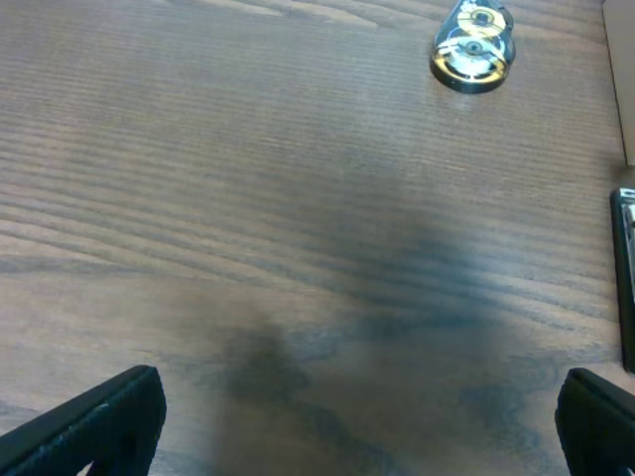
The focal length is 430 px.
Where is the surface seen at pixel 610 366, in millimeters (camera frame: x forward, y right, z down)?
(164, 120, 53)

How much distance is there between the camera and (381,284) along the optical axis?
0.615ft

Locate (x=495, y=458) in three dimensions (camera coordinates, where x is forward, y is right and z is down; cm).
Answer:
(15.3, 6.6, 8.2)

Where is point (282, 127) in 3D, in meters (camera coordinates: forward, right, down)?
(0.232, -0.018, -0.059)

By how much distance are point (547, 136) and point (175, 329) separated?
8.15 inches

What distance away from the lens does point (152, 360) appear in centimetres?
18.0

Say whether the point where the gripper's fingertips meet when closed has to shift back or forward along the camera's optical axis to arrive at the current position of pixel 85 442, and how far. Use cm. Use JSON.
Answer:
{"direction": "back", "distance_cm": 2.0}

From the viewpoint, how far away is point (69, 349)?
184 mm

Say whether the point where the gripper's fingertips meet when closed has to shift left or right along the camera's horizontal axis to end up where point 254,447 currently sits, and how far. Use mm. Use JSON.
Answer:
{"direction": "left", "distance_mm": 31}

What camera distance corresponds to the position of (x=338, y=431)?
16.2 centimetres

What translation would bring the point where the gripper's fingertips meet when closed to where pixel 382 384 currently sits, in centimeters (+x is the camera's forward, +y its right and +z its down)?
(7.3, 1.8, 2.4)

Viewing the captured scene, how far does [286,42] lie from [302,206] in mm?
118

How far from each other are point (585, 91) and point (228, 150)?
203mm

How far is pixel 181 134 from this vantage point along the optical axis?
0.234 metres

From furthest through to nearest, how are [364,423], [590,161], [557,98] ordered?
[557,98] → [590,161] → [364,423]

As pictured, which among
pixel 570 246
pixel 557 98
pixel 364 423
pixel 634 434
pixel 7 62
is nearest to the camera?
pixel 634 434

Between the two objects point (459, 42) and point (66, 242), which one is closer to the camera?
point (66, 242)

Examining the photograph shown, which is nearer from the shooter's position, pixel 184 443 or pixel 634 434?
pixel 634 434

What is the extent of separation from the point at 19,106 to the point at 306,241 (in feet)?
0.596

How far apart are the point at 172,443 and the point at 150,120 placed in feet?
0.534

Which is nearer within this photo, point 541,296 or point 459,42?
point 541,296

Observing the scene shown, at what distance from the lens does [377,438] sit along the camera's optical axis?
0.160 meters

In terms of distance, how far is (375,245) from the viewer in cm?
19.7

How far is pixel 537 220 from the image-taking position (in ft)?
0.646

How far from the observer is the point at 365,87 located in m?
0.242

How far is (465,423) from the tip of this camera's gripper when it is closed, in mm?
89

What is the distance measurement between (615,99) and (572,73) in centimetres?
2.9
